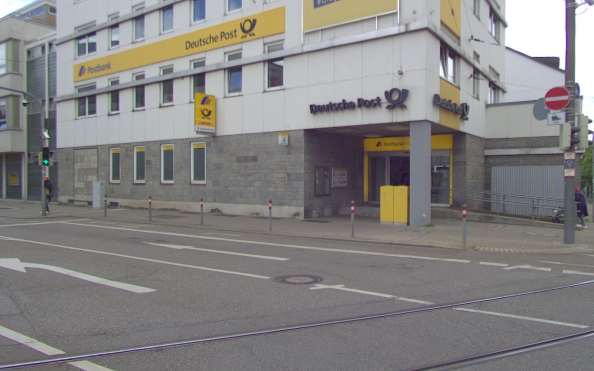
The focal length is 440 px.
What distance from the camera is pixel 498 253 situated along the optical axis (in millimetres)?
8949

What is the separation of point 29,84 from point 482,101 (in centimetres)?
3103

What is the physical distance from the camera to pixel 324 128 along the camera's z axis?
17108mm

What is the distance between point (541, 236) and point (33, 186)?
32.9m

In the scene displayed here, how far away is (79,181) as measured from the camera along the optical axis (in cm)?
2671

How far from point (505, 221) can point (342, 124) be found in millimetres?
6725

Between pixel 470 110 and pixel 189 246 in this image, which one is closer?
pixel 189 246

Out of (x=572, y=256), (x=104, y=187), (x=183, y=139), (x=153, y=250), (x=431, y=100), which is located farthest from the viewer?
(x=104, y=187)

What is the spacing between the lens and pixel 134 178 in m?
23.5

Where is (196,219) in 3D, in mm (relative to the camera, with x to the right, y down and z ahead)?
(-4107, 1325, 18072)

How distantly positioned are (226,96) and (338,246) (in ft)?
36.4

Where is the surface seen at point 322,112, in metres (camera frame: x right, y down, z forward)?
(0.98, -2.65, 16.19)

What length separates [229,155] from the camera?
19132 mm

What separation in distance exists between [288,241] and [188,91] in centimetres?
1199

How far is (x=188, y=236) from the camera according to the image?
12.7 meters

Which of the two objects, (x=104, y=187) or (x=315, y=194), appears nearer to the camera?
(x=315, y=194)

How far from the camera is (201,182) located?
2033cm

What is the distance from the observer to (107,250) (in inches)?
387

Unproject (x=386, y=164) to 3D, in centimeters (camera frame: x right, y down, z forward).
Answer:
(475, -110, 2284)

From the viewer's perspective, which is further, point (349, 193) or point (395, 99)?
point (349, 193)

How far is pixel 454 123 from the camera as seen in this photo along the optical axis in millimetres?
16199

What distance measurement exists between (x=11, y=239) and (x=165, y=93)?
1197 centimetres

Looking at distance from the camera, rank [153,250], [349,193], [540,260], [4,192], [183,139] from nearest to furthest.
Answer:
[540,260], [153,250], [349,193], [183,139], [4,192]
